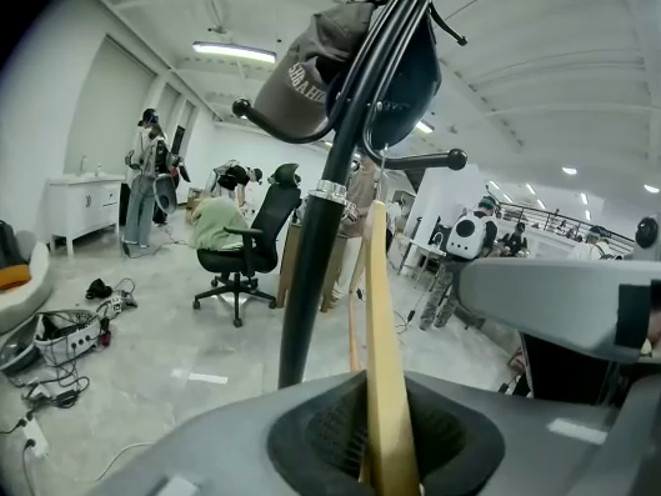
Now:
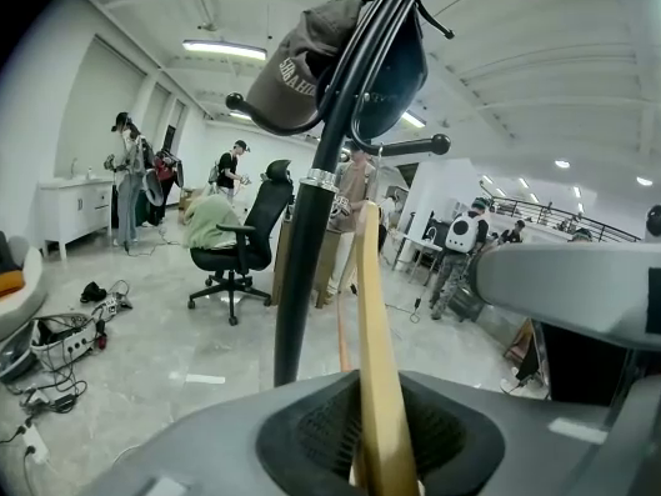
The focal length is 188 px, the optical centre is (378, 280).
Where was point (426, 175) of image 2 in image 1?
[433, 180]
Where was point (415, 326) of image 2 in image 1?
[419, 332]
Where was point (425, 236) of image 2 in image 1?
[431, 242]
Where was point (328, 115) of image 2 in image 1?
[338, 123]
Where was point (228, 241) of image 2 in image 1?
[234, 243]
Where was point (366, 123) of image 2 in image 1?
[379, 132]
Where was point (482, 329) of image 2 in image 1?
[487, 336]
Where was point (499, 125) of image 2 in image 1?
[506, 131]
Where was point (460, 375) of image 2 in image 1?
[464, 383]
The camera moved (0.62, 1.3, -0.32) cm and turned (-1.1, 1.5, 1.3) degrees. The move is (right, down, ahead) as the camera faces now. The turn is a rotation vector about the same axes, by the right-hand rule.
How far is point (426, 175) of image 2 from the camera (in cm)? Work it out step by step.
Same point in image 1: (433, 180)
Lens distortion: too large to triangulate
Estimated depth ≈ 389.3 cm
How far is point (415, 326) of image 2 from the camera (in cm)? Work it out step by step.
Same point in image 1: (419, 332)
Lens distortion: small
With the camera's turn undone = (419, 332) rotated by (1.1, -1.5, -1.3) degrees = (415, 327)
Parallax in y = 327 - 326 = 1 px, too small to triangulate
Estimated depth ≈ 208.9 cm
